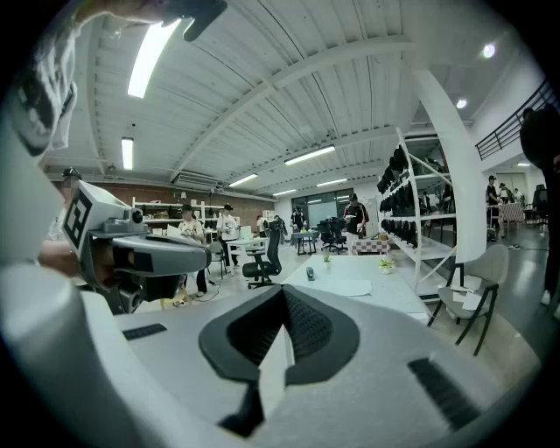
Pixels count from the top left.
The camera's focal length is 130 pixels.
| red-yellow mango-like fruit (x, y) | Can't see any red-yellow mango-like fruit. |
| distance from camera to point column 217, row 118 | 1.77 m. |
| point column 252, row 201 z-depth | 5.53 m. |
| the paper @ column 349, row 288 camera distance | 0.53 m. |
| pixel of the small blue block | Not in this picture. |
